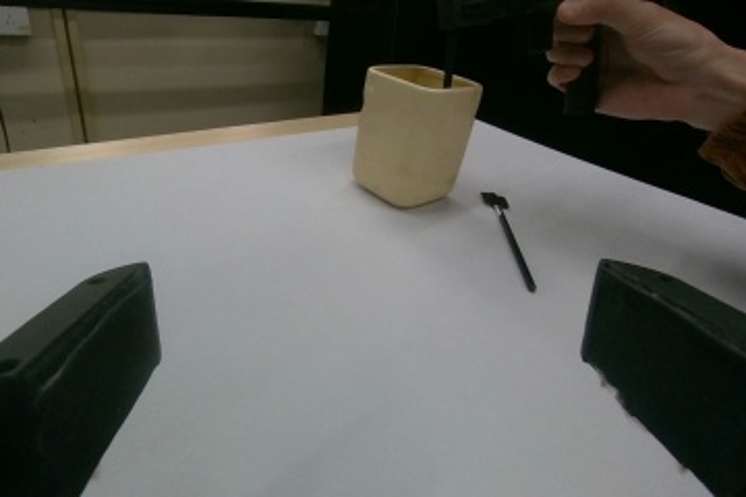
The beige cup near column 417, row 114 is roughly 0.10 m across.
